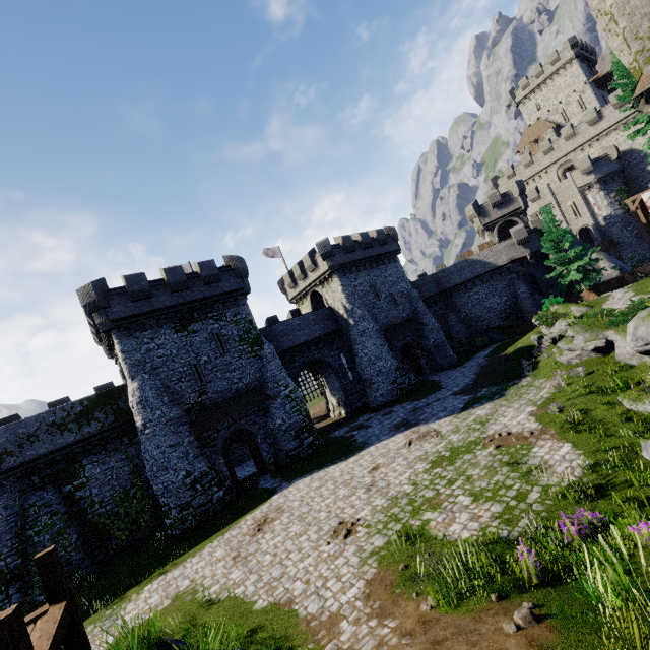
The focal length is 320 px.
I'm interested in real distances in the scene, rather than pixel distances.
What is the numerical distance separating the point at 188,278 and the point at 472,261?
107 ft

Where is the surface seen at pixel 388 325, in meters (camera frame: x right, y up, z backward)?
(6.77, -0.05, -34.69)

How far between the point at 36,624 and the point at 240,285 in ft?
73.4

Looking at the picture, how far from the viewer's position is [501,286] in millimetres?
39500

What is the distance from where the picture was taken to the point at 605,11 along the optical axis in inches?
767

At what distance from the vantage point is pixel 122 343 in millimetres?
21938

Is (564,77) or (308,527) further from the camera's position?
(564,77)

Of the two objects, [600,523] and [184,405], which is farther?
[184,405]

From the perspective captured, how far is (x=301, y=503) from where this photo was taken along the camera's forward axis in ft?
53.5

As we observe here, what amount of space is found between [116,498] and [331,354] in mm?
20897

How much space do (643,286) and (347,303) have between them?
872 inches

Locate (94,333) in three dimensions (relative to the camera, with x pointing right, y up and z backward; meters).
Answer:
(-19.19, -0.72, -27.11)

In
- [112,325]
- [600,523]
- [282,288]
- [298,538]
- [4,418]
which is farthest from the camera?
[282,288]

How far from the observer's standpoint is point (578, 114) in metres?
56.4

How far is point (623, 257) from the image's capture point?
45188mm

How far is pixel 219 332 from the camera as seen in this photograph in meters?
25.3

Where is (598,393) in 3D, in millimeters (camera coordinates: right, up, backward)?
(11508, -2882, -13664)

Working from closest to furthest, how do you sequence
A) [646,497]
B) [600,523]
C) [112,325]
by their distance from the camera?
[600,523], [646,497], [112,325]

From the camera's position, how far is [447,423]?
18625 millimetres

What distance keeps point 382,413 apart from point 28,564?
81.2 ft

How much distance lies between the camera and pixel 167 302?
23609 millimetres

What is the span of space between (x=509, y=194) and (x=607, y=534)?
4340cm
